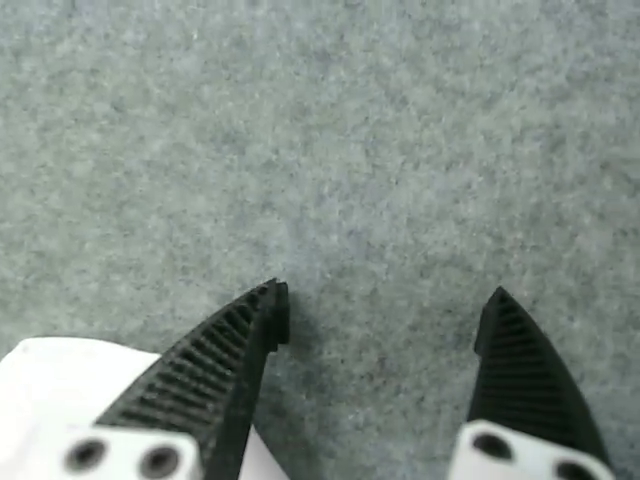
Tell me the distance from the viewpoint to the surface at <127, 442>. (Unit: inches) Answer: 2.9
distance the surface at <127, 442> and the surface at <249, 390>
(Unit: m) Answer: 0.030
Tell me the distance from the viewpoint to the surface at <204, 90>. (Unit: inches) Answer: 5.2
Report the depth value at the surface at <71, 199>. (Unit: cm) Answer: 13.3
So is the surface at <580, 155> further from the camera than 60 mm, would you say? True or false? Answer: true
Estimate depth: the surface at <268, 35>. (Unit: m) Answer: 0.132
